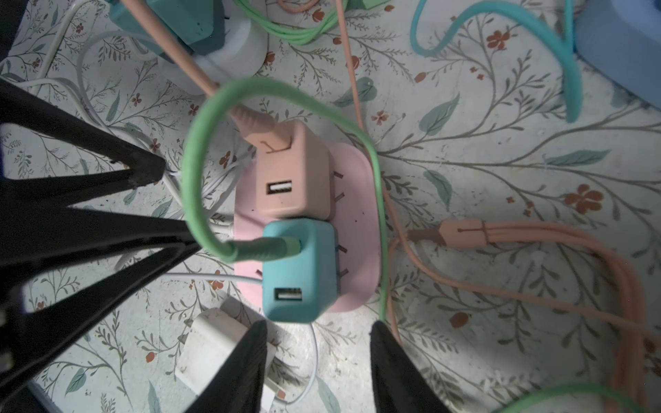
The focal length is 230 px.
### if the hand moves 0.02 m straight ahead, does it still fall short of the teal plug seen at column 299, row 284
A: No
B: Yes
A

